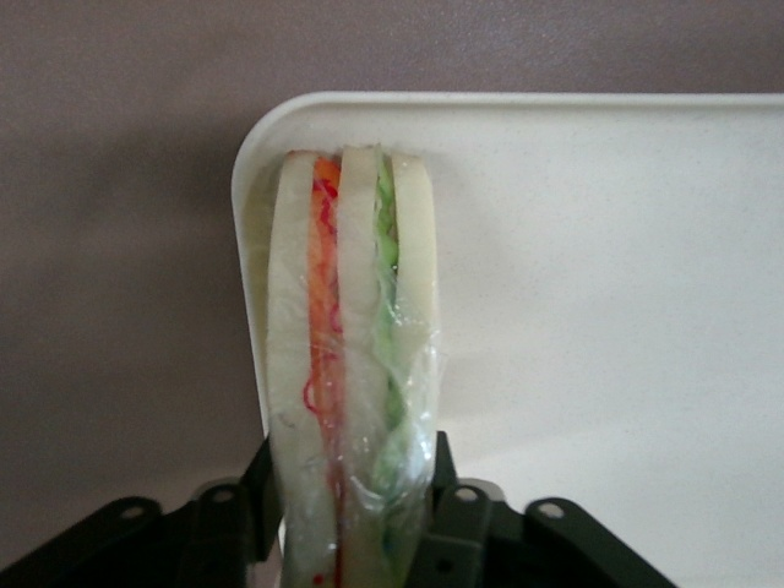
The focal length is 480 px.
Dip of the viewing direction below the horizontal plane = 67 degrees
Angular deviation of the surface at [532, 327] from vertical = 89 degrees
